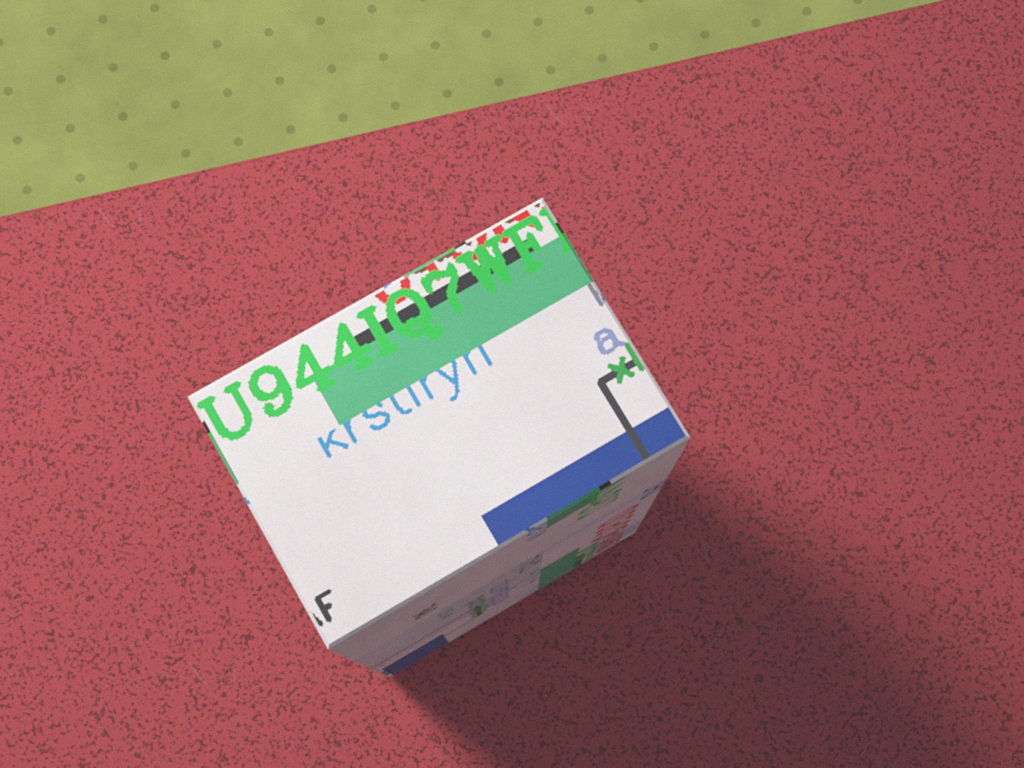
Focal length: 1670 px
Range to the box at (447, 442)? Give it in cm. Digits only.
37.1
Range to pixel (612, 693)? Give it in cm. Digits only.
53.7
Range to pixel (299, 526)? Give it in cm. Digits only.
36.8
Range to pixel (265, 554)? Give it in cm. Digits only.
54.7
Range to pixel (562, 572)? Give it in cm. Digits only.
53.2
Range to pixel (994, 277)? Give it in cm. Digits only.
56.5
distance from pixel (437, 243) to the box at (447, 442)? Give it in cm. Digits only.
20.6
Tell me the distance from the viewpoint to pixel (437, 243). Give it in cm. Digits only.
56.8
